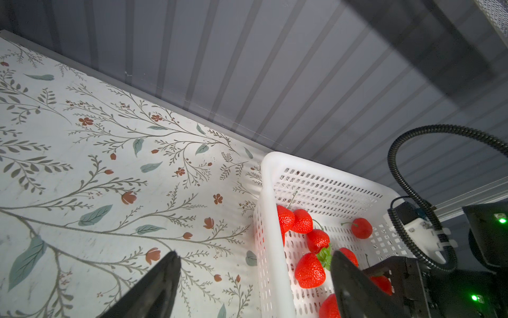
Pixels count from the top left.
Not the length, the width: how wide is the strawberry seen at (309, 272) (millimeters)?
40
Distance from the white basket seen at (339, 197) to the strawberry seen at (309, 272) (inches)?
5.6
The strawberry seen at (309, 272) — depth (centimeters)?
24.5
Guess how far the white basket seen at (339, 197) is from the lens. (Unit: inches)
13.0
